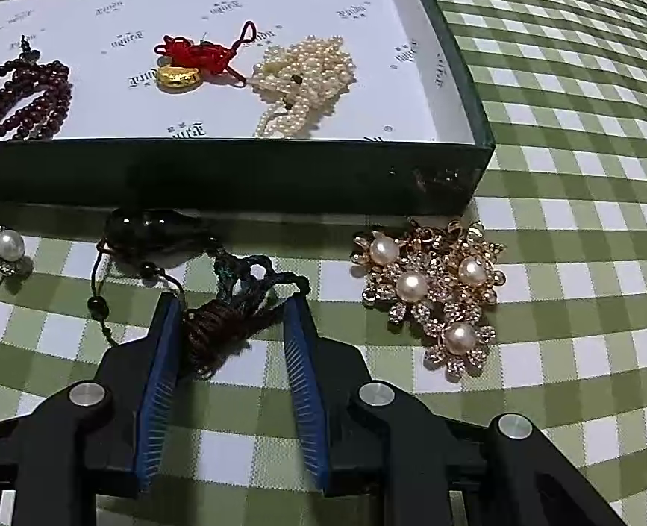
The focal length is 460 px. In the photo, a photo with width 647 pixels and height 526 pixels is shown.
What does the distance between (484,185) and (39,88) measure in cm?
21.0

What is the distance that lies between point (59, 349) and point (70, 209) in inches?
2.24

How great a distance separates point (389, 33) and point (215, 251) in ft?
0.509

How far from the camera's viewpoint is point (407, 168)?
137 mm

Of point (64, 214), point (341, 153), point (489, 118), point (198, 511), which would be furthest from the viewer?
point (489, 118)

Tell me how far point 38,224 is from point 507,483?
167 mm

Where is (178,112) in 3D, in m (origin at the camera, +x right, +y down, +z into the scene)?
(-0.061, -0.064, 0.181)

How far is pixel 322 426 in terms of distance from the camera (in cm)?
8.0

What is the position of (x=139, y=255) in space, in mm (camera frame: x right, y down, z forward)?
(-60, -2, 143)

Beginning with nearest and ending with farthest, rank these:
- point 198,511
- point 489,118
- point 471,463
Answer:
point 471,463 → point 198,511 → point 489,118

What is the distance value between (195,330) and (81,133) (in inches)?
4.37

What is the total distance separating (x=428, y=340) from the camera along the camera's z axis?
13.8 centimetres

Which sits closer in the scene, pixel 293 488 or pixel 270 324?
pixel 293 488

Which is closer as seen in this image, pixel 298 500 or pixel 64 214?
pixel 298 500

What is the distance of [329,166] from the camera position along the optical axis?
13.6cm

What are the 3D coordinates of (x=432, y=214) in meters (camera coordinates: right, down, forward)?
(0.039, -0.016, 0.160)

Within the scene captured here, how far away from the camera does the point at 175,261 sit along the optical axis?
14.6 cm

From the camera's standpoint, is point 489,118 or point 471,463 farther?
point 489,118

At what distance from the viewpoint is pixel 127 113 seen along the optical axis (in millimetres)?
180

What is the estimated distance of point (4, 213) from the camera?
0.489 ft

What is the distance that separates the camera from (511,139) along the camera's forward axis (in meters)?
0.186

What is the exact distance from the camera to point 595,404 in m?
0.128

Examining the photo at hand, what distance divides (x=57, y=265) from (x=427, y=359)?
126 millimetres
